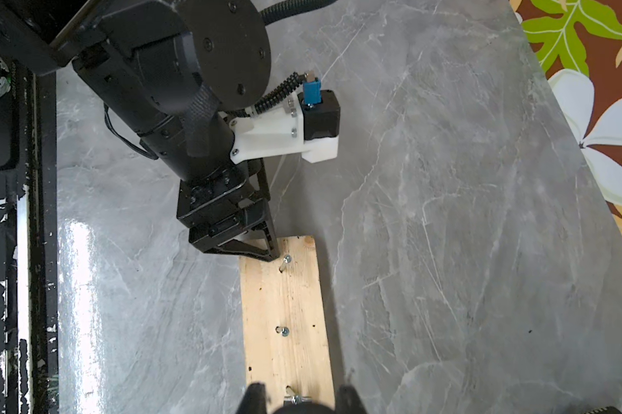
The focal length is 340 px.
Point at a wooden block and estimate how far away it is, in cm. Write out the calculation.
Position in the image: (280, 295)
Edges: (243, 330), (324, 320)
Span in pixels = √((324 − 243)² + (330 − 320)²) = 82 px
Physical span ≈ 7.6 cm
Distance = focal length × physical span ÷ span in pixels = 340 × 7.6 ÷ 82 = 31.5 cm
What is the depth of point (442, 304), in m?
0.397
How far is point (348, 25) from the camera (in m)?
0.507
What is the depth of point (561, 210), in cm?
47.2
